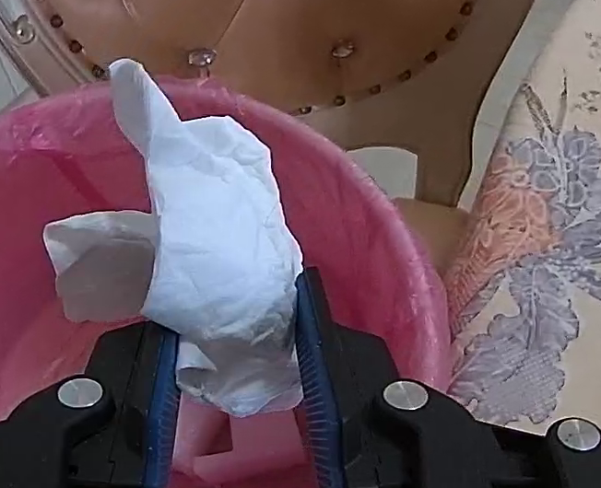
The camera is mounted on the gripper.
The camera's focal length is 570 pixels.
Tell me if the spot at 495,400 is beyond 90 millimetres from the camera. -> Yes.
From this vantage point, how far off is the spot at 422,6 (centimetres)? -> 44.8 centimetres.
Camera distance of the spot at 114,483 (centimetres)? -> 6.6 centimetres.
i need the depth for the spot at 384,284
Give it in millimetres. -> 193 millimetres.
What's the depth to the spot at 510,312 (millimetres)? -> 216 millimetres.
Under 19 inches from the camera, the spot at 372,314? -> Yes.
